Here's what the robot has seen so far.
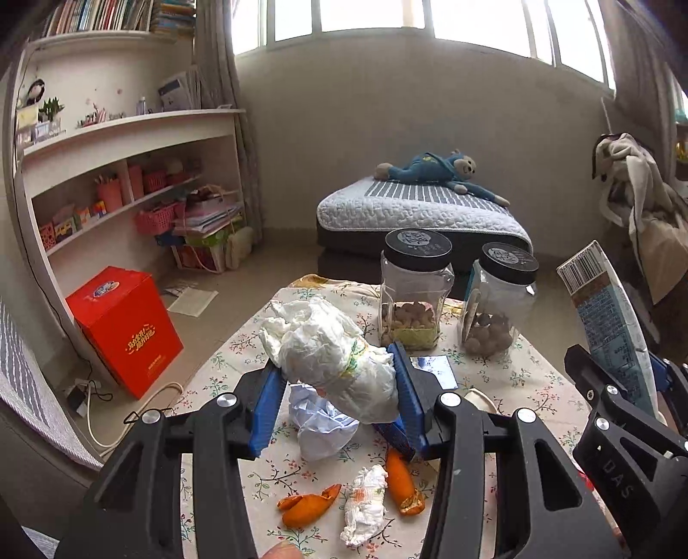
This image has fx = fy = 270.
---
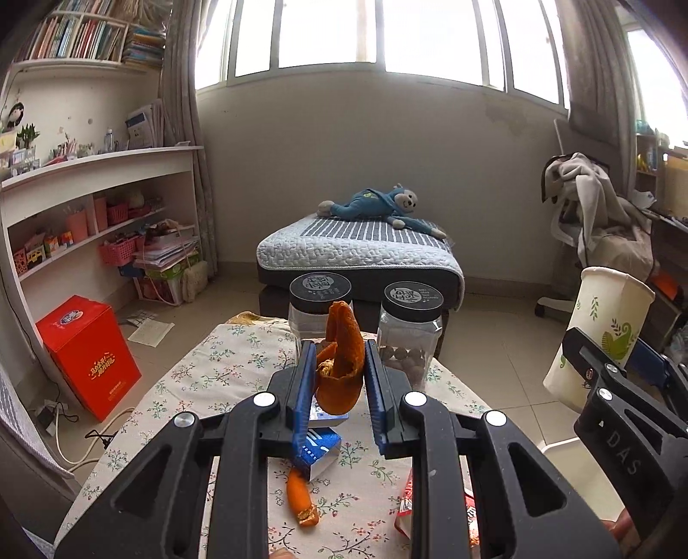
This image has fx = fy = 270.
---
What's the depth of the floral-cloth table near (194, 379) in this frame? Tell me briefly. Approximately 40.5 centimetres.
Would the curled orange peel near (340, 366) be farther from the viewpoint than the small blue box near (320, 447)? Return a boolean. false
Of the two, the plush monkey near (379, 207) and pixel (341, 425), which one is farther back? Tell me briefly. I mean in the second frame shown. the plush monkey near (379, 207)
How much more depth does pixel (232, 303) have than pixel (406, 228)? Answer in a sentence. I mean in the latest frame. Pixel (232, 303) is 32.3 centimetres farther back.
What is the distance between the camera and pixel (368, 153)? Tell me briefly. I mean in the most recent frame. About 107.4 centimetres from the camera.
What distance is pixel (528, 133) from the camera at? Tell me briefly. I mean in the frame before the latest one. Estimated at 80.5 centimetres.
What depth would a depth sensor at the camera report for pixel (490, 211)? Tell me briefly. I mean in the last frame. Roughly 109.3 centimetres.
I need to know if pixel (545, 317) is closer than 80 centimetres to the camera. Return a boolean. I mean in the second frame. false
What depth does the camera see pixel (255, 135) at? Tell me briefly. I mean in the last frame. Somewhere near 108.7 centimetres.
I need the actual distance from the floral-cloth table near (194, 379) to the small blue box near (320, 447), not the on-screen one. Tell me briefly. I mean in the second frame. About 27.3 centimetres.
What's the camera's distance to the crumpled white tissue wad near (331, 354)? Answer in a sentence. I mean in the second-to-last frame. I'd say 9.6 centimetres.
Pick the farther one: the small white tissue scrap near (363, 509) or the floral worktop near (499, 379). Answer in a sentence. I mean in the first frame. The floral worktop sits farther back.
